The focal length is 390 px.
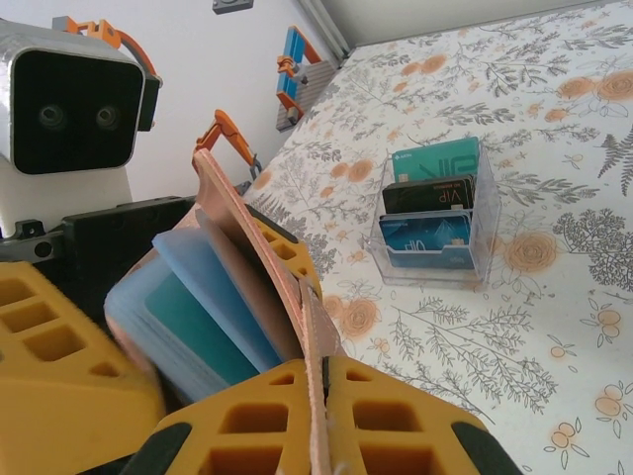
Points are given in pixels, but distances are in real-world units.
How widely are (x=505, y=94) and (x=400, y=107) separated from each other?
15.2cm

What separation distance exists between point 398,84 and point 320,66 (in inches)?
11.20

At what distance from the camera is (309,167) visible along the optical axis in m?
0.625

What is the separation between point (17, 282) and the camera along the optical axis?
0.107 meters

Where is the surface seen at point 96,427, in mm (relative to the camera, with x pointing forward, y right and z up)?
(90, -51, -44)

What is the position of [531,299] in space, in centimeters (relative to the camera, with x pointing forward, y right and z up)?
(31.3, 17.3, -5.1)

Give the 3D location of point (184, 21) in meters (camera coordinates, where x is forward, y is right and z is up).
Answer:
(0.648, -0.223, 0.361)

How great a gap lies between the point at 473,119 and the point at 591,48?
134 millimetres

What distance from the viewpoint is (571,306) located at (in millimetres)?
293

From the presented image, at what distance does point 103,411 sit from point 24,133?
93mm

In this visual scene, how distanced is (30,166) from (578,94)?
0.465 meters

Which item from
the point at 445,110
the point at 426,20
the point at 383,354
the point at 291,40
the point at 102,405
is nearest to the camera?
the point at 102,405

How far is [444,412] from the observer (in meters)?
0.066

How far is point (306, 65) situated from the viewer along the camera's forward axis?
80.8 centimetres

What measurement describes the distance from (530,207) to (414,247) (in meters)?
0.111

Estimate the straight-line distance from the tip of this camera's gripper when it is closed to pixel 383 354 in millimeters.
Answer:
288

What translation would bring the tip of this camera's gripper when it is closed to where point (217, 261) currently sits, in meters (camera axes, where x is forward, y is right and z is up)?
(0.013, -0.028, 0.027)

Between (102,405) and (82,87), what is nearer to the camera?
(102,405)

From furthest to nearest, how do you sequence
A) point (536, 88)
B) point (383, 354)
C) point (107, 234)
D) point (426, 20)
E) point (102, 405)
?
point (426, 20) → point (536, 88) → point (383, 354) → point (107, 234) → point (102, 405)

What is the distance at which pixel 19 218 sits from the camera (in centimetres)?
14.0

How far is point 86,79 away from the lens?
129 mm

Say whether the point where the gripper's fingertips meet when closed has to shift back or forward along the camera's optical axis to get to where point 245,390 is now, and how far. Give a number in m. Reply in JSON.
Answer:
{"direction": "back", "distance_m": 0.019}

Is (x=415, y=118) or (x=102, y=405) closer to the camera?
(x=102, y=405)

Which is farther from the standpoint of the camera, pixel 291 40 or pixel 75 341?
pixel 291 40

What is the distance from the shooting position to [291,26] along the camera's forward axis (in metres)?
0.765

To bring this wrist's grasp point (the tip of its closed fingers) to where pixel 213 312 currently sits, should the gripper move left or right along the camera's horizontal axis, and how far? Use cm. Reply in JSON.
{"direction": "left", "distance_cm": 2.6}

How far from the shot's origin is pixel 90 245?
0.149m
